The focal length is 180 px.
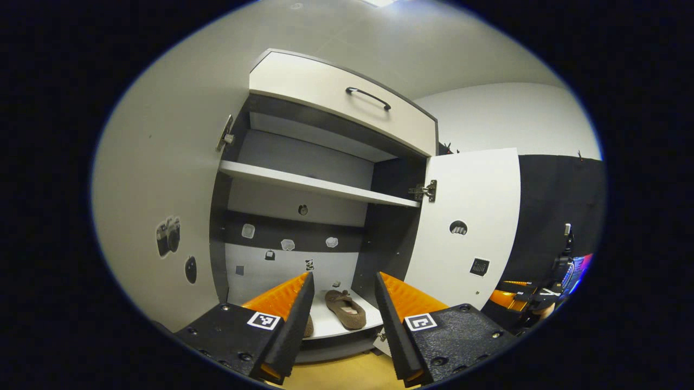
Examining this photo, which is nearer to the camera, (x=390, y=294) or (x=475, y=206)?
(x=390, y=294)

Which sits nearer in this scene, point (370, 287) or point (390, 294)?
point (390, 294)

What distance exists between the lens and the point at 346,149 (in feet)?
2.015

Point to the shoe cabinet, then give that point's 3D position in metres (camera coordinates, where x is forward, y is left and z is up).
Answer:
(347, 103), at (0.349, -0.002, 0.251)

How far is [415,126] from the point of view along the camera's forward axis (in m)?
0.452

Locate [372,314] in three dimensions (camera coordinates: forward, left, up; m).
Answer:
(0.490, -0.093, -0.483)

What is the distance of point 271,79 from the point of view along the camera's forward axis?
26.2 cm

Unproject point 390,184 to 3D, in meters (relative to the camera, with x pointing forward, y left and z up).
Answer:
(0.625, -0.164, 0.057)

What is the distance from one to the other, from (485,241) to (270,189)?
0.630 m

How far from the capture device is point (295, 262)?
57.8 centimetres

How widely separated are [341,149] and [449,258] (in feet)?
1.787

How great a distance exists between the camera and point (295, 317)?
74 millimetres

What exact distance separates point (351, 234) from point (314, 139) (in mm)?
428

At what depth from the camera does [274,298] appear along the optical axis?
0.093m

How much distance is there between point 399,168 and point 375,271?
44.0 centimetres

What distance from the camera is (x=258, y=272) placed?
1.689 ft

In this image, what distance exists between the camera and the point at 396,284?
119mm

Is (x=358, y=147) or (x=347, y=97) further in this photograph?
(x=358, y=147)
